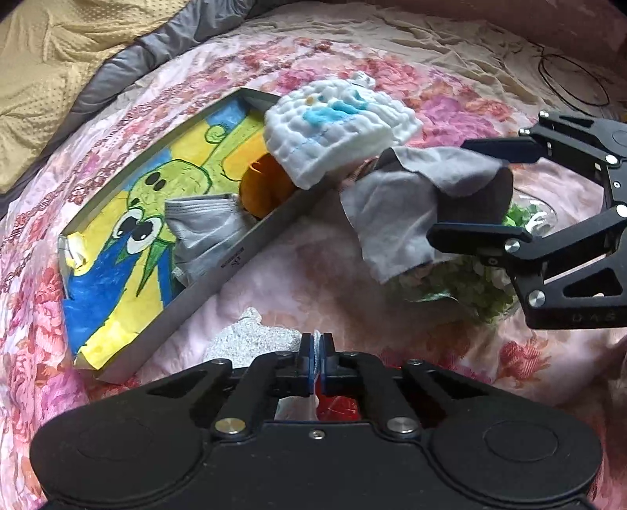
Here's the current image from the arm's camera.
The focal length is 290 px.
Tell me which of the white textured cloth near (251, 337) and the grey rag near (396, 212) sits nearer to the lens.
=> grey rag
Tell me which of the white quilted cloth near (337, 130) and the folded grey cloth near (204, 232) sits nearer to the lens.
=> white quilted cloth
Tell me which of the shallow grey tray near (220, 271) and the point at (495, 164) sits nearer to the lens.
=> point at (495, 164)
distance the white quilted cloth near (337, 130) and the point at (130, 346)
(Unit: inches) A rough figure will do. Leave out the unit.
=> 9
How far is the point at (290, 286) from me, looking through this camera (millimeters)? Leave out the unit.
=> 243
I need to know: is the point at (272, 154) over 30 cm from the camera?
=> No.
